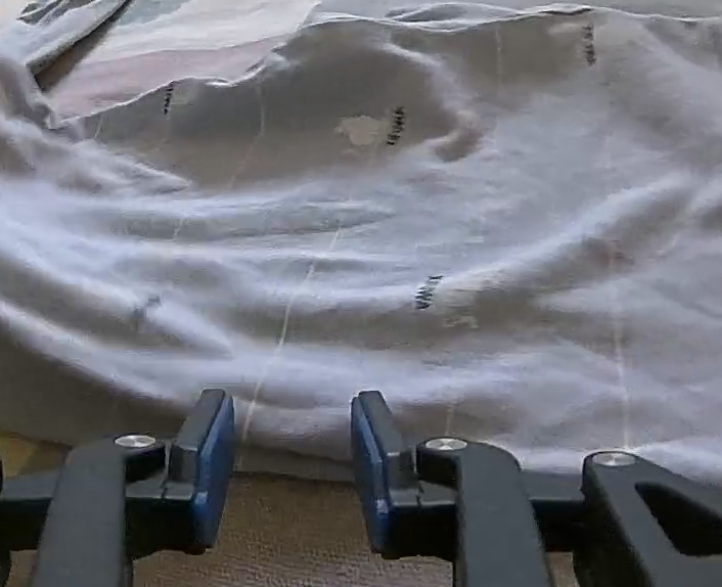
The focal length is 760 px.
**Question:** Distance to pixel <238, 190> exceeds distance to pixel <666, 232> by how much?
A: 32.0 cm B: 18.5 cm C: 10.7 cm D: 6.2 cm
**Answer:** D

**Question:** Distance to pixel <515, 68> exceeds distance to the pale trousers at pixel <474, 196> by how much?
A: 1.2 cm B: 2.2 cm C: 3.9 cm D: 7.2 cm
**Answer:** C

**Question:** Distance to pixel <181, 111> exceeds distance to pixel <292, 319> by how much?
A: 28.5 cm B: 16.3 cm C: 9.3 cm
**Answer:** C

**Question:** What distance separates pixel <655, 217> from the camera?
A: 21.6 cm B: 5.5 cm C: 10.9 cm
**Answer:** A

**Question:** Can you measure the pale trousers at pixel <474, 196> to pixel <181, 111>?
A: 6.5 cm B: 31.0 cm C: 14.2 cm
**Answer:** C

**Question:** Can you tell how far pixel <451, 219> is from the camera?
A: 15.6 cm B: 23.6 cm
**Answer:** B

